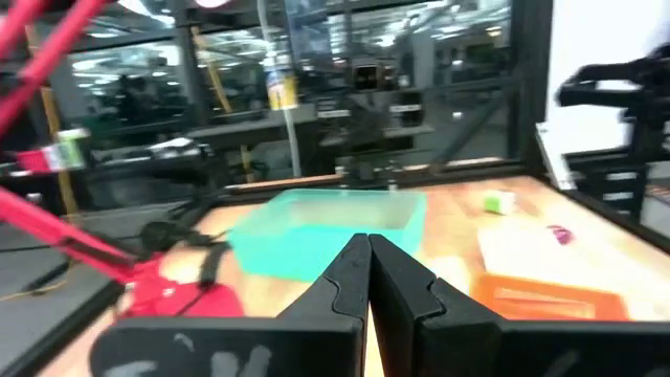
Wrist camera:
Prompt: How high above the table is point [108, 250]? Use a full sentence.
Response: Point [108, 250] is 11.5 cm above the table.

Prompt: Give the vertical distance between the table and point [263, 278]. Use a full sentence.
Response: Measured up from the table, point [263, 278] is at 0.0 cm.

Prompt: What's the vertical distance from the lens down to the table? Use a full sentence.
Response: The lens's height over the table is 25.3 cm.

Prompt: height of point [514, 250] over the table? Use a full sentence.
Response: Measured up from the table, point [514, 250] is at 2.7 cm.

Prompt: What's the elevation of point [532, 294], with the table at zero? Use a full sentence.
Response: Relative to the table, the height of point [532, 294] is 4.8 cm.

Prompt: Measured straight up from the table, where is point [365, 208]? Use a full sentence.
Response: Measured up from the table, point [365, 208] is at 3.5 cm.

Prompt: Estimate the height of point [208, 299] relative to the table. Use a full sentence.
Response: Measured up from the table, point [208, 299] is at 2.9 cm.

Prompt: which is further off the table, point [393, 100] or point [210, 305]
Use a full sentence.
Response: Of point [393, 100] and point [210, 305], point [393, 100] is higher.

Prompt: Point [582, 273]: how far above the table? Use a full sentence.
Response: Point [582, 273] is 0.0 cm above the table.

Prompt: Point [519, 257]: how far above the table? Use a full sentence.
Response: Point [519, 257] is 2.4 cm above the table.

